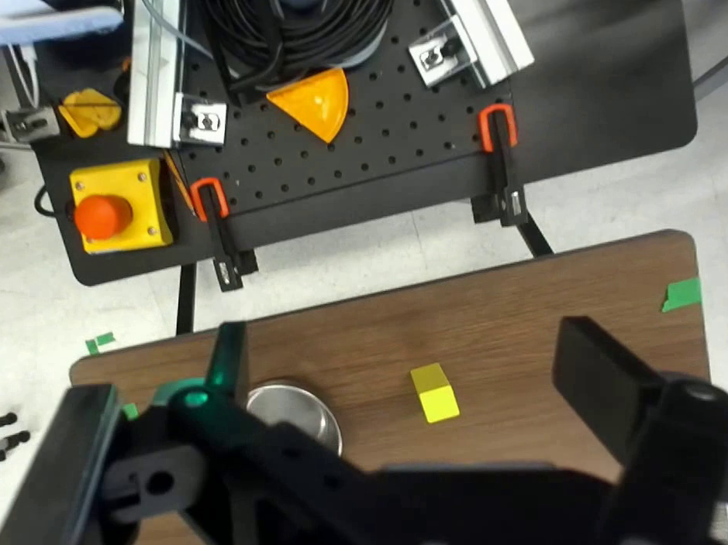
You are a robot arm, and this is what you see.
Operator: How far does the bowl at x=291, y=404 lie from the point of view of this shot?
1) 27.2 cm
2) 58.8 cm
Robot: 2
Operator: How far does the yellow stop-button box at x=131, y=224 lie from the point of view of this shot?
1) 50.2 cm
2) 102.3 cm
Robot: 1
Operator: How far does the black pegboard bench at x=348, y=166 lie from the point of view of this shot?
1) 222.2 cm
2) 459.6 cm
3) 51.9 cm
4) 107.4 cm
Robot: 3
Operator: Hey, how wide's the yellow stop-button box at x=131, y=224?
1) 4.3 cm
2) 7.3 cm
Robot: 2
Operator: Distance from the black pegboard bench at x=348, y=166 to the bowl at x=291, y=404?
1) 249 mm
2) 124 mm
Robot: 1
